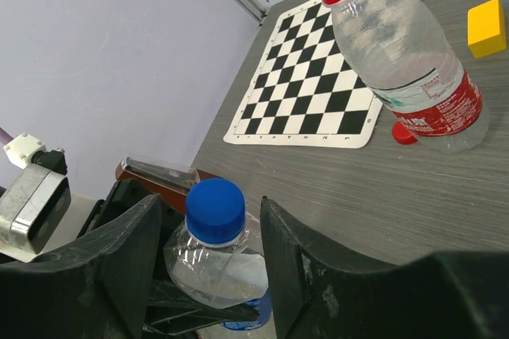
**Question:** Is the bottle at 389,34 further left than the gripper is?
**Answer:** nope

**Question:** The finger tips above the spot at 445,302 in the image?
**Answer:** yep

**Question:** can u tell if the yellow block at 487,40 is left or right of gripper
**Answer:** right

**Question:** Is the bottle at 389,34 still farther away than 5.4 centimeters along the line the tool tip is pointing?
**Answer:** yep

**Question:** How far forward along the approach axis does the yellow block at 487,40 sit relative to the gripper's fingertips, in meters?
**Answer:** 0.213 meters

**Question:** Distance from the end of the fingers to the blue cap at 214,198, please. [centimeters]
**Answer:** 0.4 centimeters

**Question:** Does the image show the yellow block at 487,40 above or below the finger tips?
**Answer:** above

